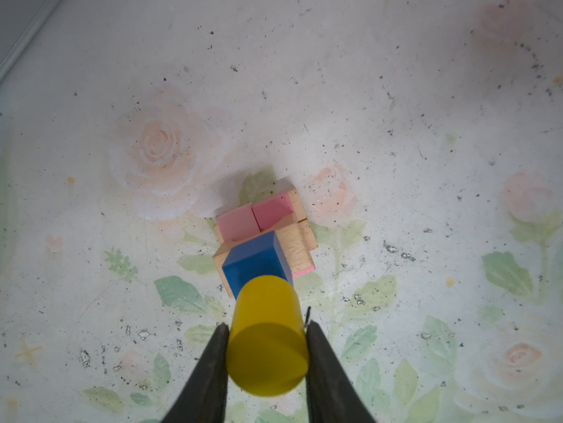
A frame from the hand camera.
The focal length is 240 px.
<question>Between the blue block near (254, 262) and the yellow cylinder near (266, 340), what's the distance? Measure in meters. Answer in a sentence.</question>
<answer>The estimated distance from the yellow cylinder near (266, 340) to the blue block near (254, 262) is 0.043 m.</answer>
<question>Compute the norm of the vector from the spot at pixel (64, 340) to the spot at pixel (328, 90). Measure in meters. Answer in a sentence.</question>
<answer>The real-world distance between the spot at pixel (64, 340) and the spot at pixel (328, 90) is approximately 0.333 m.</answer>
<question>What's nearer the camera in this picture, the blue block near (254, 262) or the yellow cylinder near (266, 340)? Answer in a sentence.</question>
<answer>Measured from the camera, the closer of the blue block near (254, 262) and the yellow cylinder near (266, 340) is the yellow cylinder.</answer>
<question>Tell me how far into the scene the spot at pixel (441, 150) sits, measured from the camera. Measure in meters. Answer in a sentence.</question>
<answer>In this image, the depth of the spot at pixel (441, 150) is roughly 0.199 m.</answer>
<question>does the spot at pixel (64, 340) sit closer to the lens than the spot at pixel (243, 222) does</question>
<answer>nope</answer>
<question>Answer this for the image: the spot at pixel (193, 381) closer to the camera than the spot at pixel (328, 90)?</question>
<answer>yep</answer>
